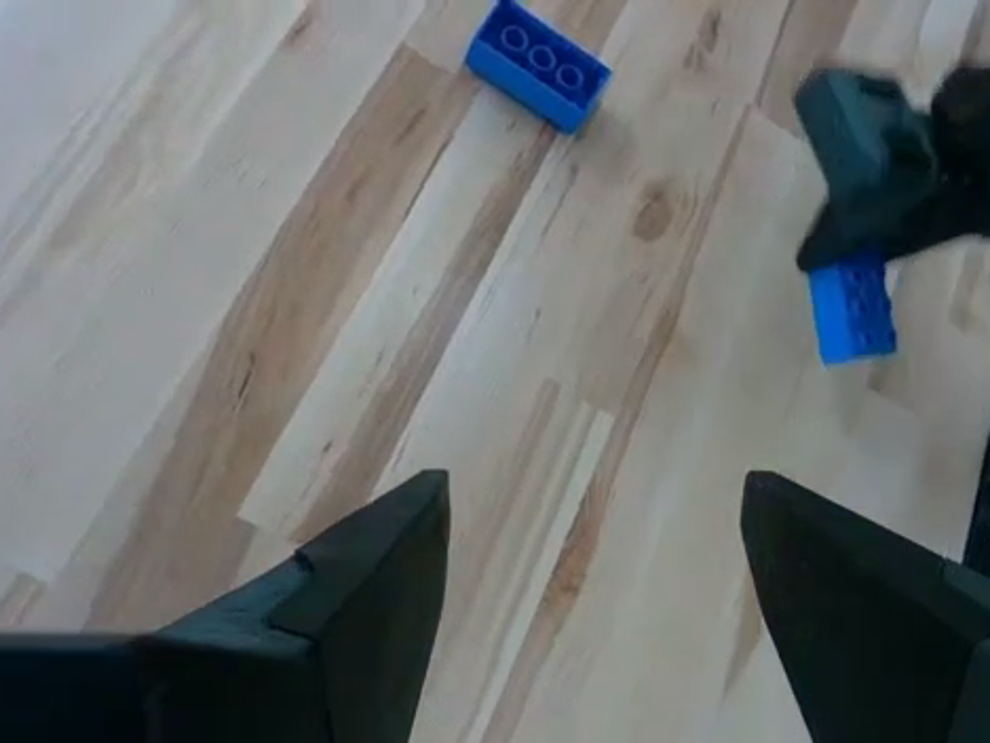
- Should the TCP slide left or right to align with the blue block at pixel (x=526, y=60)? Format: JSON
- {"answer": "left"}
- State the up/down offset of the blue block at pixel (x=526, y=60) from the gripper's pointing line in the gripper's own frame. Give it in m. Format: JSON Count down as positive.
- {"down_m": -0.091}
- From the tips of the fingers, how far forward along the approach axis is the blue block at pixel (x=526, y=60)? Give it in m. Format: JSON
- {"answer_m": 0.266}
